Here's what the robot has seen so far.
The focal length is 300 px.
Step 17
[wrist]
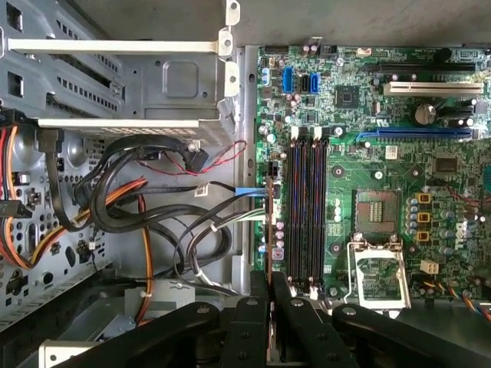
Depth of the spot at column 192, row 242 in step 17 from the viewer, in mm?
That's 244mm.
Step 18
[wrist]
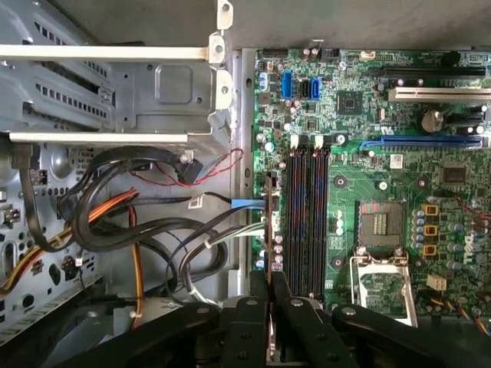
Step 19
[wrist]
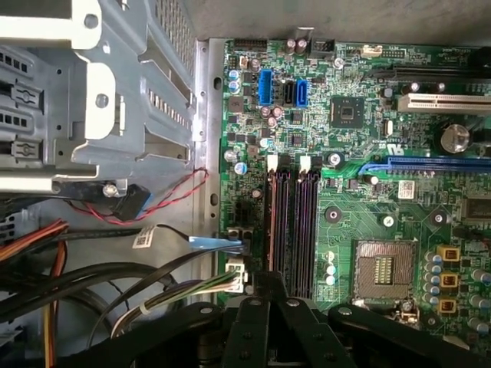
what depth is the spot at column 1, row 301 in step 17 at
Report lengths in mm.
Close to 176mm.
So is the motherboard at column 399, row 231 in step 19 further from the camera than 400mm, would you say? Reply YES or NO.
NO
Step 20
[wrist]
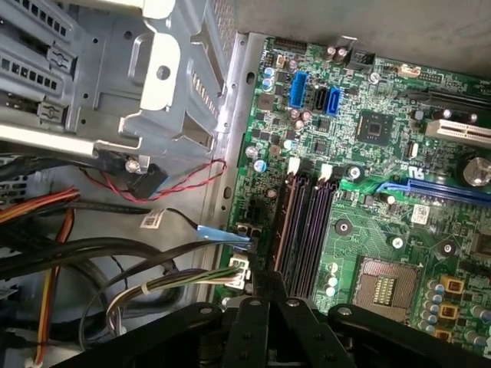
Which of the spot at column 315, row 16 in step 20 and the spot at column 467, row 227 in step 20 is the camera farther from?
The spot at column 467, row 227 in step 20, by depth.
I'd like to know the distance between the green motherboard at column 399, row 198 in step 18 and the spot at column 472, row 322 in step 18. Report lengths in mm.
Best guess: 140mm.
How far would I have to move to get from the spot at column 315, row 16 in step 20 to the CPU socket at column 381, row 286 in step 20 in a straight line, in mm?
It's about 182mm.
